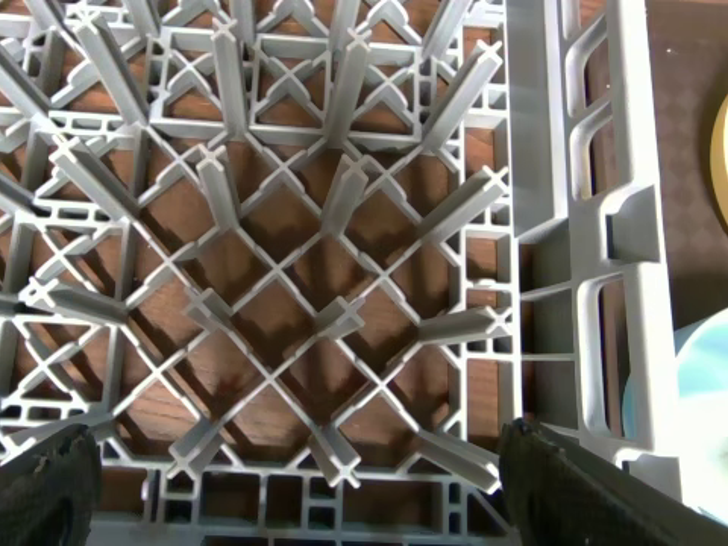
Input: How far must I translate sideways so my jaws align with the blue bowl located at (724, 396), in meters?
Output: Laterally, the blue bowl located at (724, 396) lies away from the gripper tips by 0.230 meters to the right.
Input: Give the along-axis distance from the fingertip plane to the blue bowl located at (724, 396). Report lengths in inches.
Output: To be level with the blue bowl located at (724, 396), the gripper must still advance 5.3 inches.
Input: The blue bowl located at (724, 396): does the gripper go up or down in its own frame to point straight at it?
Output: In the tool frame, pointing straight at the blue bowl located at (724, 396) requires the gripper to move down.
